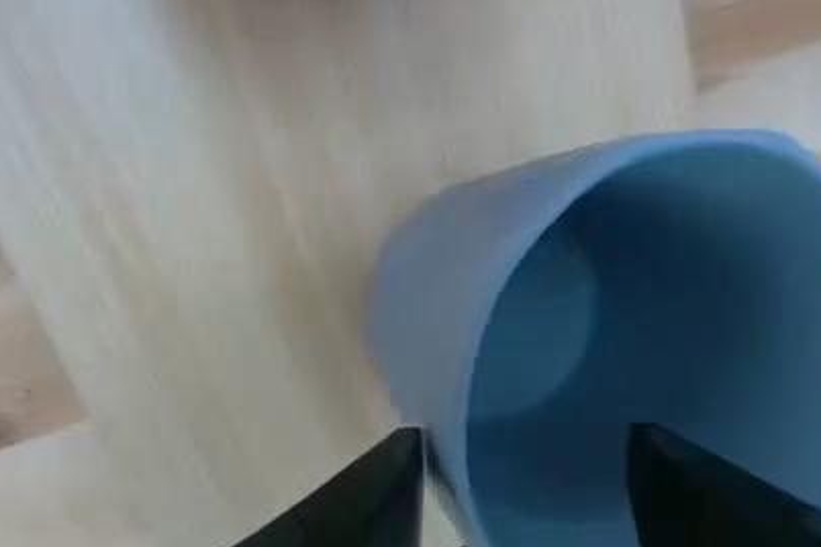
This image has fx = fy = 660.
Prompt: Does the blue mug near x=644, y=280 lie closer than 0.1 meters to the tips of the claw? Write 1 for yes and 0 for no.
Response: 1

